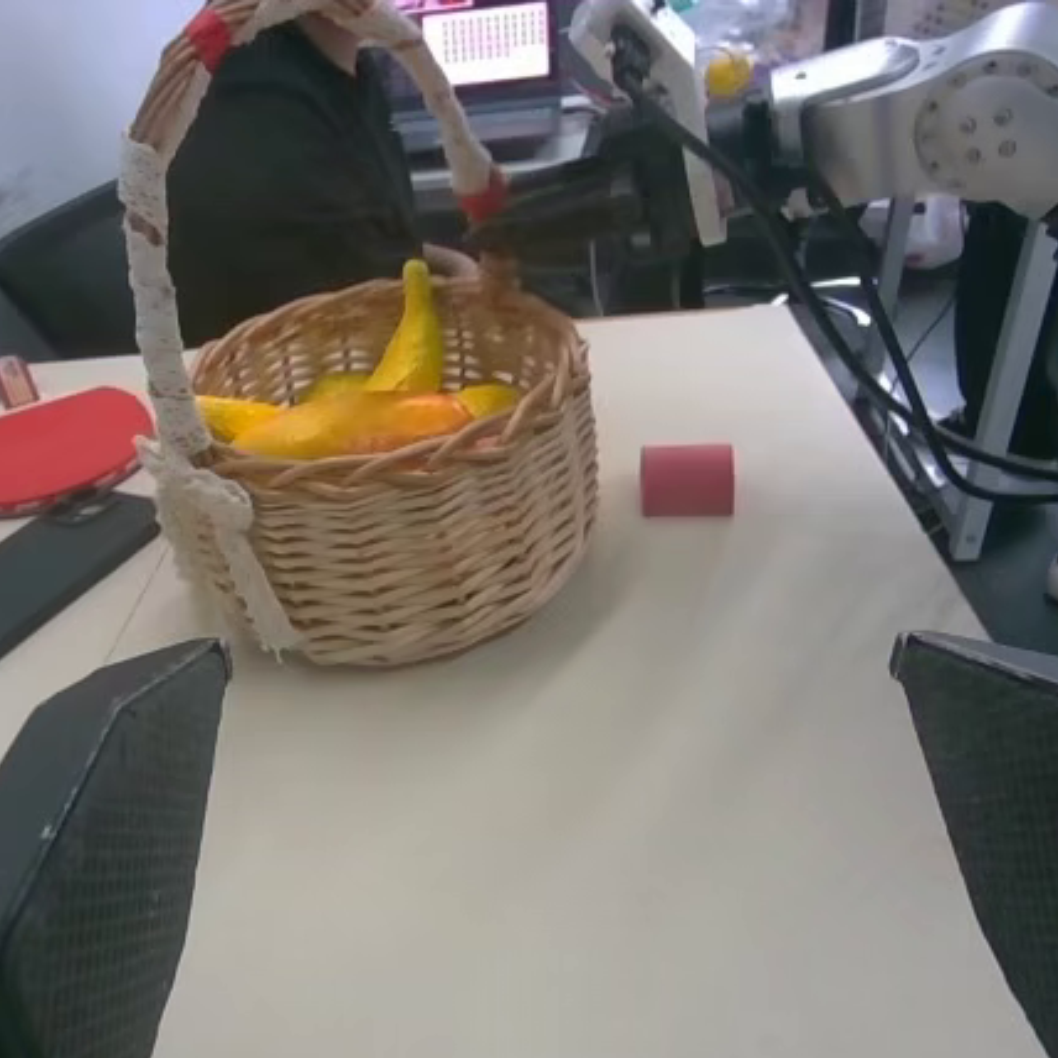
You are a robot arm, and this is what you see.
Query: Find which of the small pink block and the woven wicker basket lies farther from the camera.
Result: The small pink block
Query: Jaw opening for the small pink block?
Result: Approximately 46 mm
Query: Find the distance between the long yellow banana at pixel (411, 364) and the camera.
Result: Approximately 462 mm
